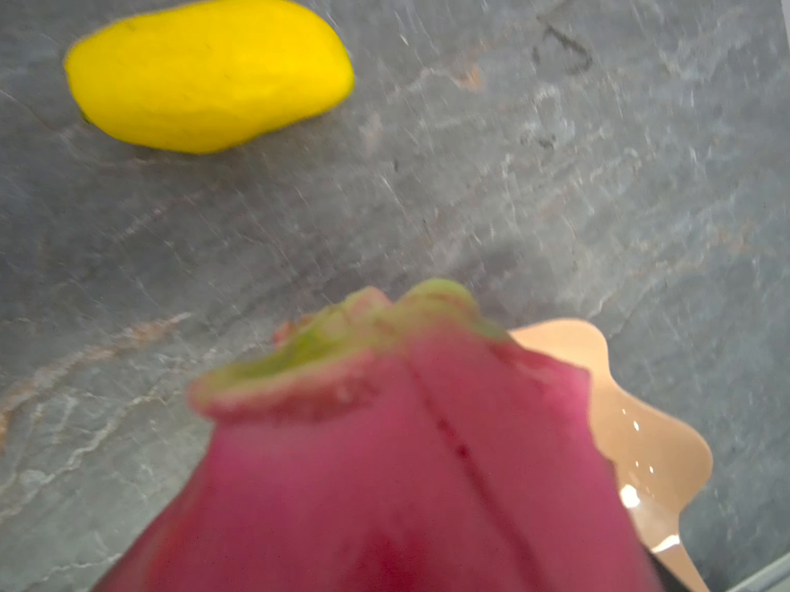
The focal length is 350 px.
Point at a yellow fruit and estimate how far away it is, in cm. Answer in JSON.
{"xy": [199, 75], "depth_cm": 14.9}
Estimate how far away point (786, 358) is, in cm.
29.8
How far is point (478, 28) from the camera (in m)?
0.231
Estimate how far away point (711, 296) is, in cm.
27.8
